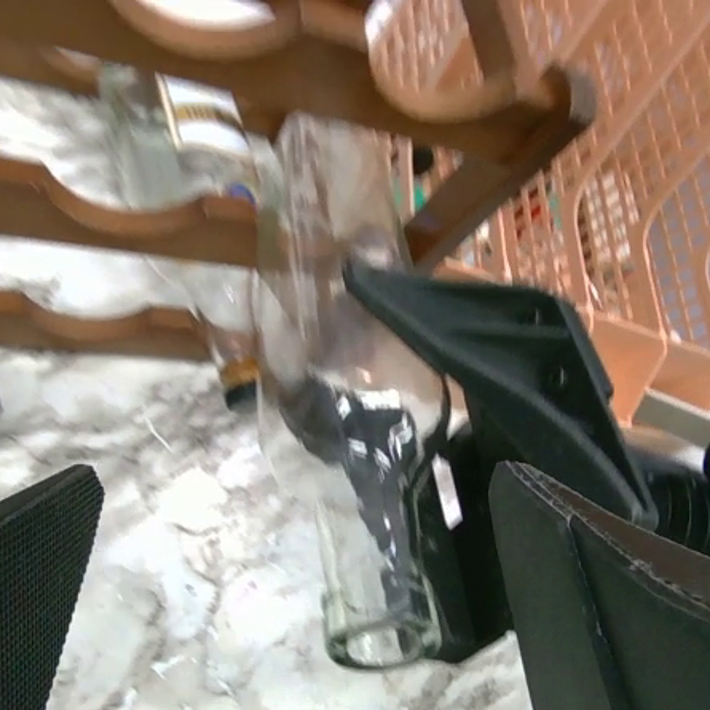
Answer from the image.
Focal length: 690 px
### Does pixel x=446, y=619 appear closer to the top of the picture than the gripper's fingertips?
No.

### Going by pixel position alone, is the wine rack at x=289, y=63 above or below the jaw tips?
The wine rack at x=289, y=63 appears above the jaw tips in the photo.

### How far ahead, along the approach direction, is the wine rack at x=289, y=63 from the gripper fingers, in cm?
I'd say 16.9 centimeters.

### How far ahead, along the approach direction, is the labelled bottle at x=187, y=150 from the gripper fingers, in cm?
I'd say 31.3 centimeters.

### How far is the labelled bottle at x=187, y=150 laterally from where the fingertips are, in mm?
Something like 78 millimeters to the left.

